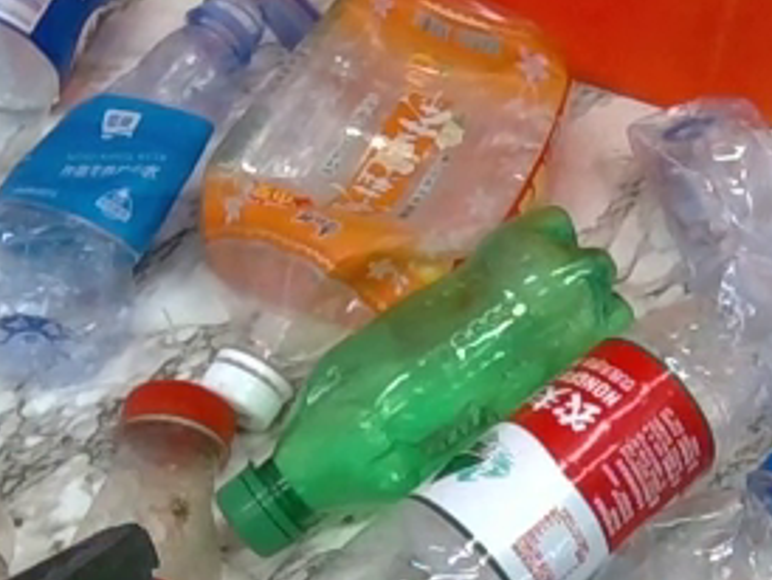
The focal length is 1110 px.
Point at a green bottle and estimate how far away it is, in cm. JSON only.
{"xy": [440, 375], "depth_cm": 37.7}
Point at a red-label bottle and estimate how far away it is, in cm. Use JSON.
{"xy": [567, 474], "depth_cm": 34.6}
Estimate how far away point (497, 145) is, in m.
0.436
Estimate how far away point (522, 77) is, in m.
0.442
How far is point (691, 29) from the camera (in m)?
0.473
